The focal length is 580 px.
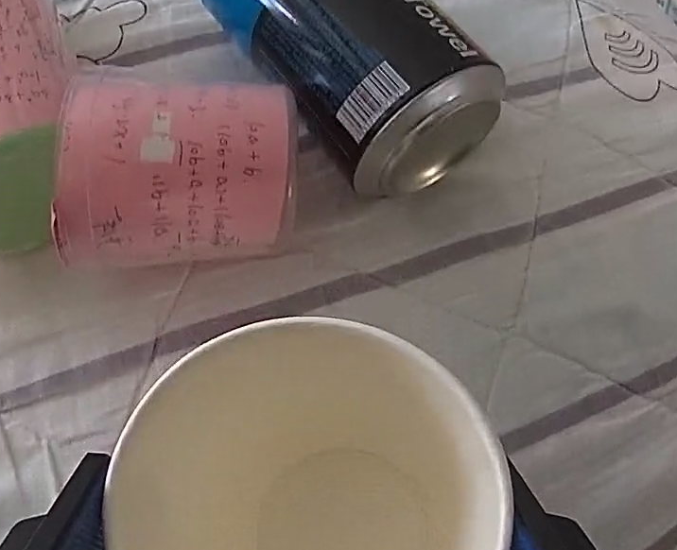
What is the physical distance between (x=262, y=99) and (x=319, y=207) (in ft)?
0.174

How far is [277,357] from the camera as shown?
10.3 centimetres

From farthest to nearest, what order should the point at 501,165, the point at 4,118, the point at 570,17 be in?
the point at 570,17 > the point at 501,165 > the point at 4,118

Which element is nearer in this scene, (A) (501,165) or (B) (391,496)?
(B) (391,496)

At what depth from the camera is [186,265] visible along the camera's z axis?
194 mm

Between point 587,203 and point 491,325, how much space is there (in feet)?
0.224

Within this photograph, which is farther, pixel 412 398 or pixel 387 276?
pixel 387 276

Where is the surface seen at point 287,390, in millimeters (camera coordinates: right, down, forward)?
(-9, 21, 104)

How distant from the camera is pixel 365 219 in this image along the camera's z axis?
0.673 feet

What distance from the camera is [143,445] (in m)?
0.095

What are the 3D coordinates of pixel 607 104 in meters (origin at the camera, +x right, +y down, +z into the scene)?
(0.122, -0.077, 0.235)

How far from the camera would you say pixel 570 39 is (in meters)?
0.248

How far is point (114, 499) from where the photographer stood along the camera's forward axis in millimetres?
89

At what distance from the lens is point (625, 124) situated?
232 mm

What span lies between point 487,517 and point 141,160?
0.393ft

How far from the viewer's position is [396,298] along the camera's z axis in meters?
0.196

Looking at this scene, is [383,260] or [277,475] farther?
[383,260]

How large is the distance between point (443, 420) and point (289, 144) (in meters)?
0.090

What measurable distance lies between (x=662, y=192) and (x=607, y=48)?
0.260 ft

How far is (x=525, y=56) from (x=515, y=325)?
0.413ft

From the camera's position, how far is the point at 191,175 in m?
0.151

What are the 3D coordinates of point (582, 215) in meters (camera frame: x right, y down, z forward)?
(0.096, -0.024, 0.213)

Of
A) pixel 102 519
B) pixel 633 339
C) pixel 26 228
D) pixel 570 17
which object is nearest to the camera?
pixel 102 519
